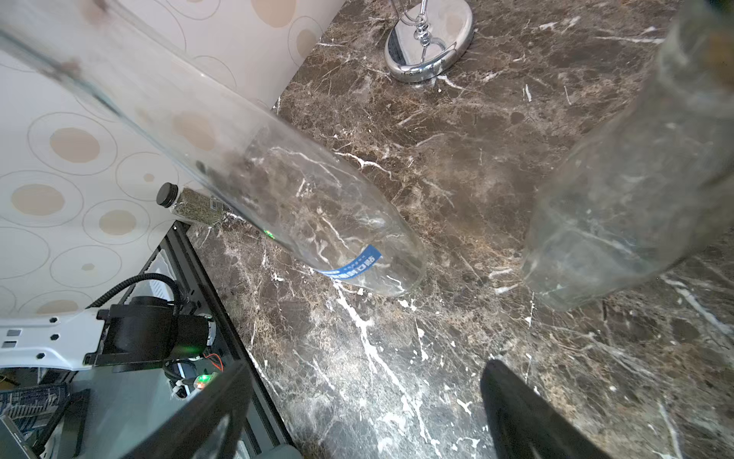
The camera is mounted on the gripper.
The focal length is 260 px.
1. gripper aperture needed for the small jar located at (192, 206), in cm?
6.0 cm
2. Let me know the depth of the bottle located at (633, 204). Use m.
0.089 m
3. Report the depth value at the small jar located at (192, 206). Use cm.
49.2 cm
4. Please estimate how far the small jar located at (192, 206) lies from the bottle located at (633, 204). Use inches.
23.1 in
